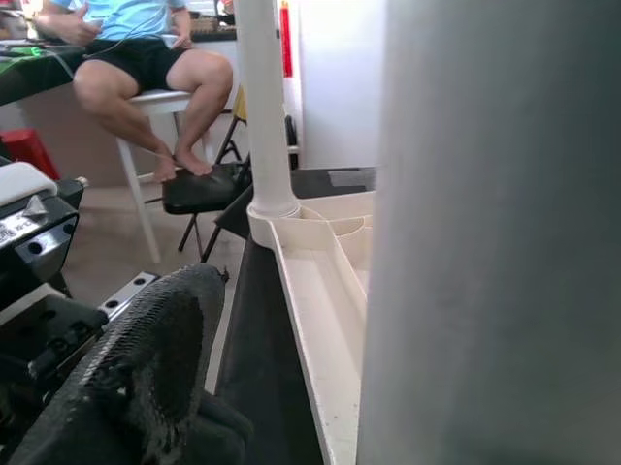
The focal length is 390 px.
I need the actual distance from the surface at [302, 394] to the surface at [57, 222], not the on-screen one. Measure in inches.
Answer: 6.8
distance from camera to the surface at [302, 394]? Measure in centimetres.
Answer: 24.7
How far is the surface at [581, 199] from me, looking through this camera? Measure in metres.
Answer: 0.052
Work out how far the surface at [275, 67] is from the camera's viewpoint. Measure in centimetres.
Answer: 36.4
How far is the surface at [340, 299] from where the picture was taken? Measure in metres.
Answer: 0.306
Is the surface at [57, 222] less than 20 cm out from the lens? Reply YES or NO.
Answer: YES
